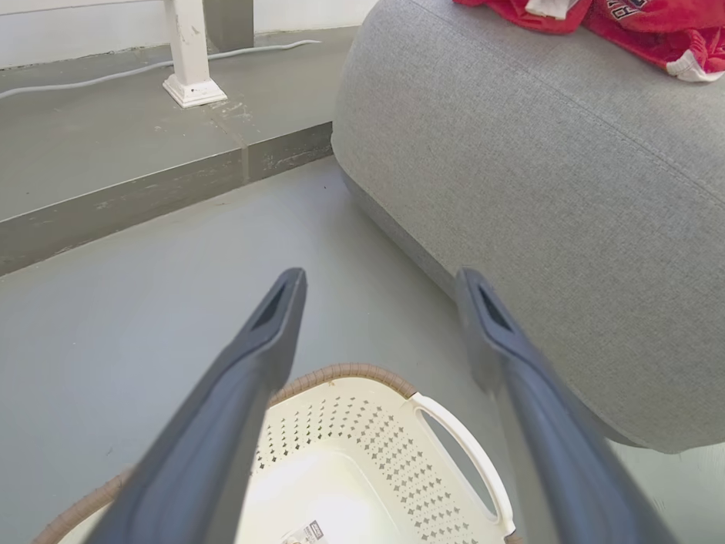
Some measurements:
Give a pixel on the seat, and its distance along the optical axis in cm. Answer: (x=607, y=226), 28.8 cm
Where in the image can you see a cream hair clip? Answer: This image doesn't seem to have a cream hair clip in it.
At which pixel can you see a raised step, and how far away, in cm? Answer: (x=105, y=210), 46.1 cm
